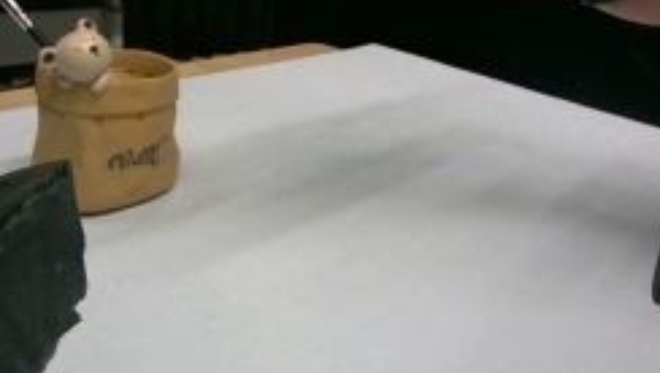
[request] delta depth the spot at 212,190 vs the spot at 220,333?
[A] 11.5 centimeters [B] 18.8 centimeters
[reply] A
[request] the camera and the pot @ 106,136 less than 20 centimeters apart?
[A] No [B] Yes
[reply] A
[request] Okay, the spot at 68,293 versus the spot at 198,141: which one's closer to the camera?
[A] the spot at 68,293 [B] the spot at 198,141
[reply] A
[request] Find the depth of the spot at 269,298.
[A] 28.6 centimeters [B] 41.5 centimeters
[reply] A
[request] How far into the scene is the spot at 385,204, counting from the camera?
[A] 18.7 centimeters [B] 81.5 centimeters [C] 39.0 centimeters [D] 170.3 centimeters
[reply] C
